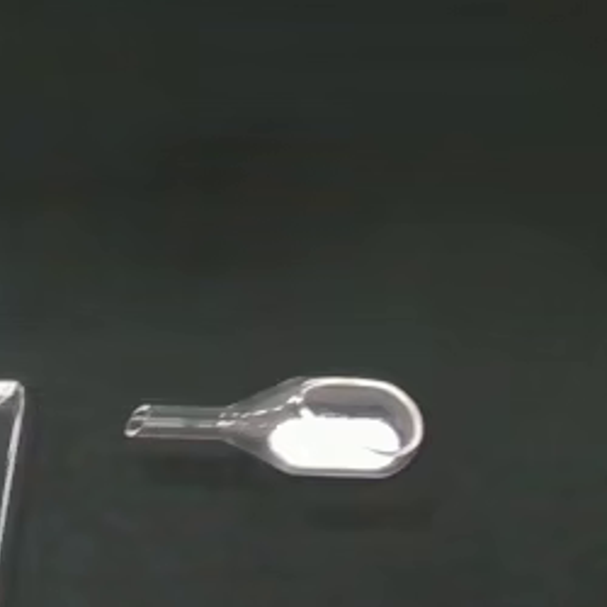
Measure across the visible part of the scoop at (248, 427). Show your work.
Real span ≈ 10.9 cm
Edges: (127, 427), (423, 427)
Apparent span = 423 - 127 = 296 px
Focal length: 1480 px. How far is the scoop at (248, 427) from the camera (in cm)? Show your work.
Distance from the camera = focal length · real span / apparent span = 1480 · 10.9 / 296 = 54.5 cm
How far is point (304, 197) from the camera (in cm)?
63.2
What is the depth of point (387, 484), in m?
0.53
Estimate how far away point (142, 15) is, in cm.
71.3
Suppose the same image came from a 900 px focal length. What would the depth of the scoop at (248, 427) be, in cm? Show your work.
Distance from the camera = focal length · real span / apparent span = 900 · 10.9 / 296 = 33.1 cm
